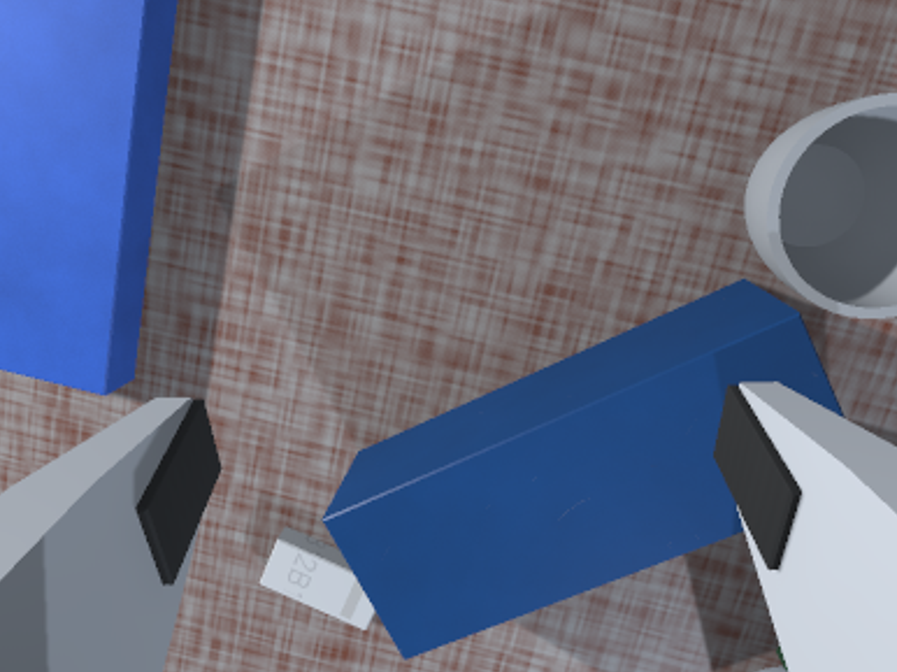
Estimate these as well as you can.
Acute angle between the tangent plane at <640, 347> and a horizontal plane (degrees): 90 degrees
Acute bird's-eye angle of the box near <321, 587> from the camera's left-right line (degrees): 23 degrees
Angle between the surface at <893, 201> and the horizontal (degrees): 70 degrees
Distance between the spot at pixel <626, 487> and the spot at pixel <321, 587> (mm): 167 millimetres
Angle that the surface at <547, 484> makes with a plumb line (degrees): 90 degrees
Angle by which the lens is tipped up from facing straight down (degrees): 17 degrees
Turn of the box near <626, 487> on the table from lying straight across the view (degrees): 27 degrees
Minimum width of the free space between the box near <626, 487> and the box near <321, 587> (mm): 16 millimetres
